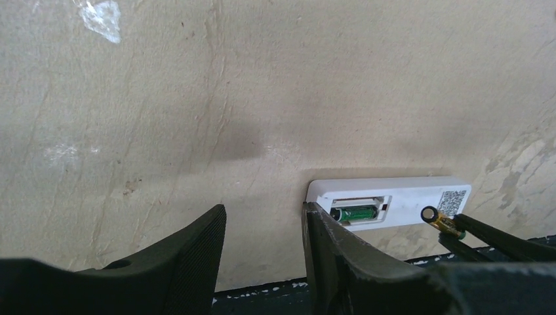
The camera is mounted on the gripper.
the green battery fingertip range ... 8.9 cm
